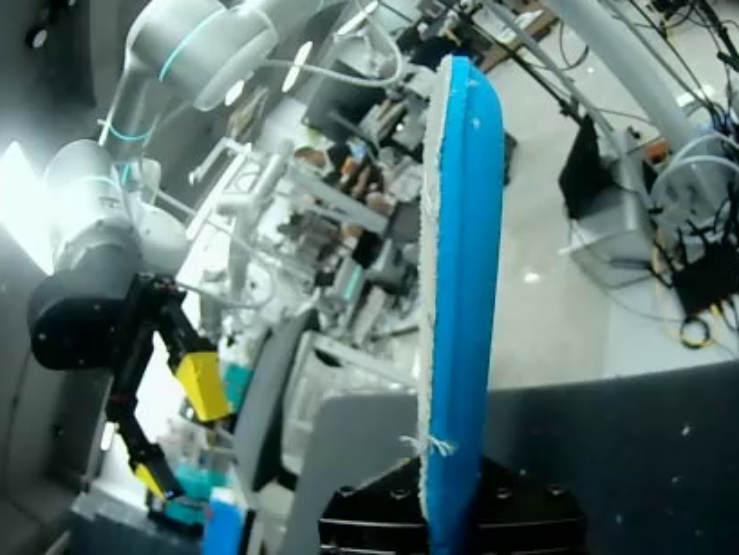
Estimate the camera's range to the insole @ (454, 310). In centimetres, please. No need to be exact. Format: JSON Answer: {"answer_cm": 7}
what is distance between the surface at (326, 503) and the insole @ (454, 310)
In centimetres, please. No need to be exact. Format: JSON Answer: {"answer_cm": 57}
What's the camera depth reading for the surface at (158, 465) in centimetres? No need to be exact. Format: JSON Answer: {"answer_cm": 23}
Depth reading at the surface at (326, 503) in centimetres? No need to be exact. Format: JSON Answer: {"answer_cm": 51}
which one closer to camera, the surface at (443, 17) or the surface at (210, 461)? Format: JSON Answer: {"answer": "surface at (443, 17)"}
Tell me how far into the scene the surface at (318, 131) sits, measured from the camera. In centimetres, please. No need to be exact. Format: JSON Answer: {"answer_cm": 233}
